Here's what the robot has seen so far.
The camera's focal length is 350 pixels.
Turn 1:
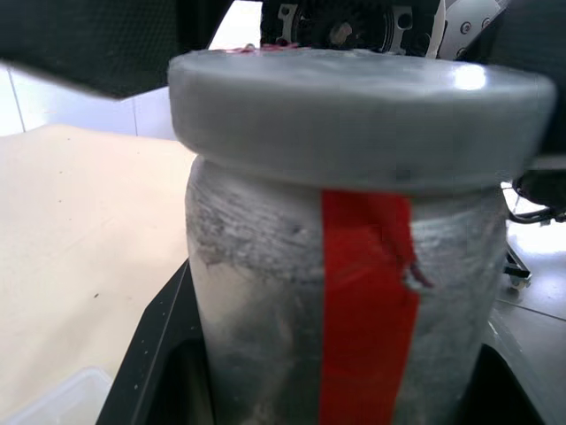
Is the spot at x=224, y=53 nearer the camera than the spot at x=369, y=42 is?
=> yes
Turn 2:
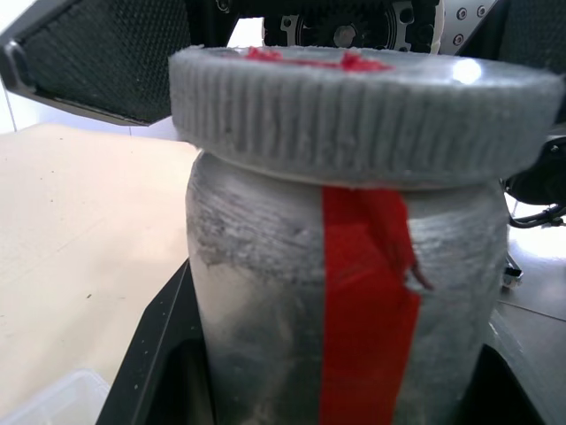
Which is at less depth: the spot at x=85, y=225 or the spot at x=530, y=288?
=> the spot at x=530, y=288
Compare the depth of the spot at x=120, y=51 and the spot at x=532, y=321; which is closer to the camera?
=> the spot at x=120, y=51
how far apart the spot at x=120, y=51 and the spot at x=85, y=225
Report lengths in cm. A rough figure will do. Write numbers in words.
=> thirty-five centimetres
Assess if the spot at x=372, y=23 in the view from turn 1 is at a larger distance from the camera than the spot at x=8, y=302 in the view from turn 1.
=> no
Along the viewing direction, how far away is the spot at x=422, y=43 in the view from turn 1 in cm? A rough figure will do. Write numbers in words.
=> thirteen centimetres
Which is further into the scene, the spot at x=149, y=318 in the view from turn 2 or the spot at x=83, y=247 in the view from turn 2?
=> the spot at x=83, y=247 in the view from turn 2
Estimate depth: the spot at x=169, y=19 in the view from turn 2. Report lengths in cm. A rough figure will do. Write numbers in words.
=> seven centimetres
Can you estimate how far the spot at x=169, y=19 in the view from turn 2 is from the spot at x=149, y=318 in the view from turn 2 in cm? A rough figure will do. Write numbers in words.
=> six centimetres
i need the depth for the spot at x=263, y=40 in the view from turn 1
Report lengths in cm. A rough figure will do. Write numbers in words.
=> fourteen centimetres
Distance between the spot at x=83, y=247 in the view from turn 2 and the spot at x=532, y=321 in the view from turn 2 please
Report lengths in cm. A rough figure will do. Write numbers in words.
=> thirty-nine centimetres
